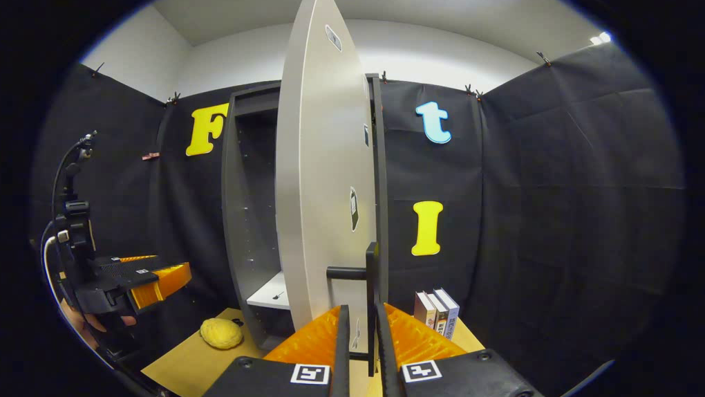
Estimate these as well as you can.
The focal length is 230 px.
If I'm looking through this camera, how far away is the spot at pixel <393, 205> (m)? 1.295 m
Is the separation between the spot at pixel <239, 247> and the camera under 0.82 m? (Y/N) Y
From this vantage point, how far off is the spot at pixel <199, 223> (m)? 0.982 m
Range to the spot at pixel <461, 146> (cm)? 131.5 cm
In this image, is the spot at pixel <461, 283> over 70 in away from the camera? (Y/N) N
